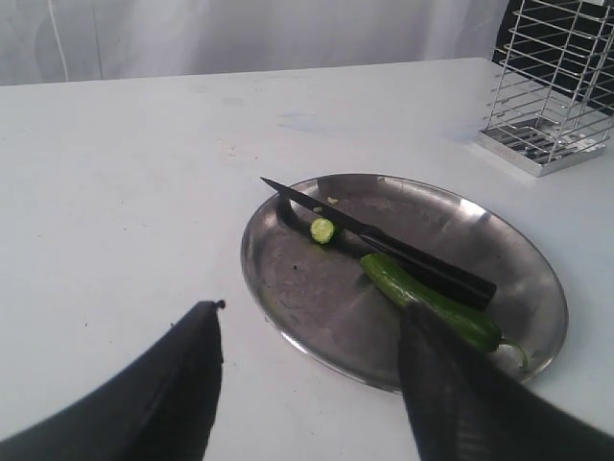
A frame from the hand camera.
Please estimate how far the small cut slice at <322, 230> lies from the black knife at <403, 254>. (Unit: meters)
Answer: 0.069
What is the distance between the camera and the green vegetable at <423, 297> (meters)?
Answer: 0.323
Tell me how far into the scene the steel plate at <289, 279> sits, measured from the camera. (Unit: meters)
Answer: 0.352
